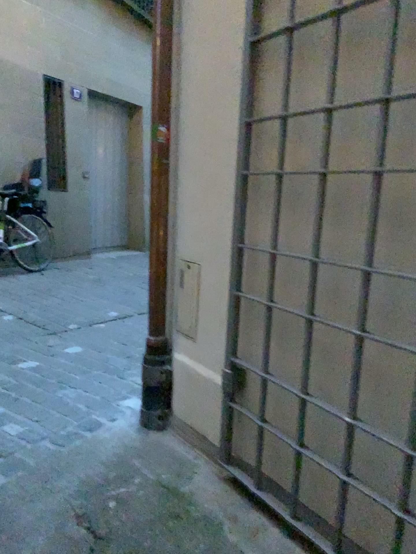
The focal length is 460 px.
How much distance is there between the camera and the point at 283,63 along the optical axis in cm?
127

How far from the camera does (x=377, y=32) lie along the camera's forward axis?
105 centimetres

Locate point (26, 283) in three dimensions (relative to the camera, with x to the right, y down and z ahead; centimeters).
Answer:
(-187, 13, 476)

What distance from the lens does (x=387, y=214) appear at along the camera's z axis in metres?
1.06

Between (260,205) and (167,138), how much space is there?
1.78 ft

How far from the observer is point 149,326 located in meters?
1.84

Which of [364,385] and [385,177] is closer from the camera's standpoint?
[385,177]

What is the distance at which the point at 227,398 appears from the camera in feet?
5.29

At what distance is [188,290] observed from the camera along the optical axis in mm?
1787

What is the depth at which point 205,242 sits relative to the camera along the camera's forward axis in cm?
167

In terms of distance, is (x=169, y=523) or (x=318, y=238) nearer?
(x=318, y=238)

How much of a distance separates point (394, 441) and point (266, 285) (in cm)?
53

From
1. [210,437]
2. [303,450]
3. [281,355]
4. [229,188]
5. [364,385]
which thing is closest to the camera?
[364,385]

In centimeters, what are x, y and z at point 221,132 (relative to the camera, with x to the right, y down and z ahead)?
(5, -47, 156)

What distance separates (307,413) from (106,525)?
2.18ft

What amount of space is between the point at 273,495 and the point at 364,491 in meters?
0.36

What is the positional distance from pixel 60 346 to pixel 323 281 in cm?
218

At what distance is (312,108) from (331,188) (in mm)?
226

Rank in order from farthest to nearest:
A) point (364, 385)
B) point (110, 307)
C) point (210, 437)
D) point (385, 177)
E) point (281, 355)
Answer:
point (110, 307) > point (210, 437) > point (281, 355) > point (364, 385) > point (385, 177)

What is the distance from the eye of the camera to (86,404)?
6.80 ft

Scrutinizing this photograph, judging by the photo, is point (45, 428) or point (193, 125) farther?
point (45, 428)

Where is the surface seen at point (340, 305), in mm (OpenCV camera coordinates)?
(340, 88, 1182)

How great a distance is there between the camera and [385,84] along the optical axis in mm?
1045
